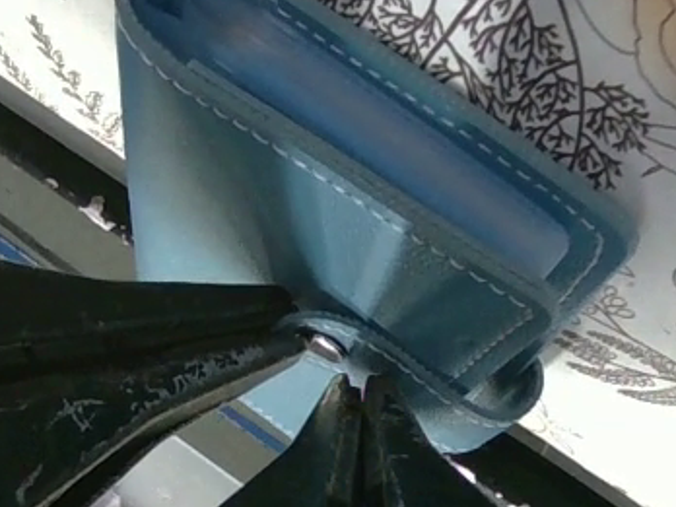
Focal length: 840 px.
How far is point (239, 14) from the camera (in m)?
0.115
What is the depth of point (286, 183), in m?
0.115
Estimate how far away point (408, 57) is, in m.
0.112
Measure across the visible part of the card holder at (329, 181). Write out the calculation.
True size ~ 7.6 cm
Edge pixels: (123, 95), (541, 374)
Apparent size = sqrt((541 - 123)**2 + (374 - 95)**2) = 503 px
